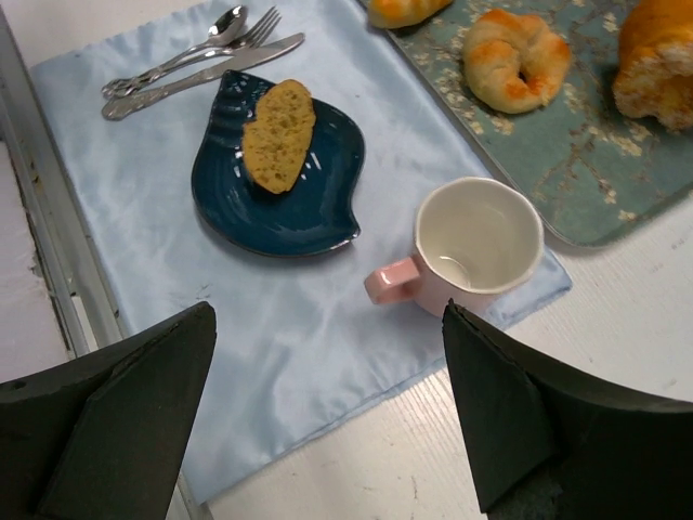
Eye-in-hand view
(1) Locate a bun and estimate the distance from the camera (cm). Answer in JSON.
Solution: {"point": [661, 55], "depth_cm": 35.4}
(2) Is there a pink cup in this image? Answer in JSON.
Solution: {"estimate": true}
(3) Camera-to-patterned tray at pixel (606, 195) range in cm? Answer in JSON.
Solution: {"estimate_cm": 40.2}
